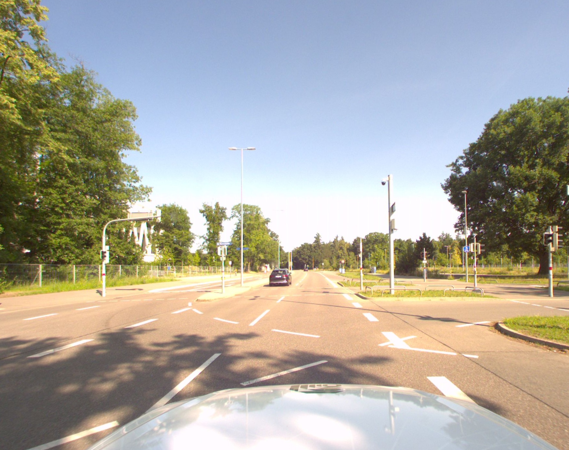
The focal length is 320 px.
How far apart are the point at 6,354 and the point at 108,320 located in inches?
172

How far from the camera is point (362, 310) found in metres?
10.5

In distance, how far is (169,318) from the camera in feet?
33.7

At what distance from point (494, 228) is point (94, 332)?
34277mm

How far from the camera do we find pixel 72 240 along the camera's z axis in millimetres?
32874

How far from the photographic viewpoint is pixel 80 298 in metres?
21.1

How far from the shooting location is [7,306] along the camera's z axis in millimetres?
16861

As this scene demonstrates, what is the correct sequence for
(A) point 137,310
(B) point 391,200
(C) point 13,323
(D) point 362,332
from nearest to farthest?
(D) point 362,332 → (C) point 13,323 → (A) point 137,310 → (B) point 391,200

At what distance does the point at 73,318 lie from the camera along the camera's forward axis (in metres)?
11.7

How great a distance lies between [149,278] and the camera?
43.4m

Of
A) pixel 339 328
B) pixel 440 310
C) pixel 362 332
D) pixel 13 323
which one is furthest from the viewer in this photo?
pixel 13 323

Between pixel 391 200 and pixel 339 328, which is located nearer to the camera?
pixel 339 328

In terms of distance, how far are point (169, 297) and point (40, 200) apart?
75.6ft

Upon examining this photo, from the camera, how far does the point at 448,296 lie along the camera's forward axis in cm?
1360

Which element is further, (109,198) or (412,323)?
(109,198)

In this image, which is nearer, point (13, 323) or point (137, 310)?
point (13, 323)

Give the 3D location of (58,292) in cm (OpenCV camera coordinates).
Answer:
(-1643, 502, 2431)

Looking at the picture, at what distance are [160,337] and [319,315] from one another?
4641mm

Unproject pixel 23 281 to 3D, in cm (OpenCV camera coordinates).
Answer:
(-2101, 474, 2728)

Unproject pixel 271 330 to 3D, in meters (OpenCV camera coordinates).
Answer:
(-0.30, 2.61, 7.72)

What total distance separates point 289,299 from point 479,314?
27.8ft

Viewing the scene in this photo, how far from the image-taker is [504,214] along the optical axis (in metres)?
31.3

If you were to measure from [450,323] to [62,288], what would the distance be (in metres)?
27.8
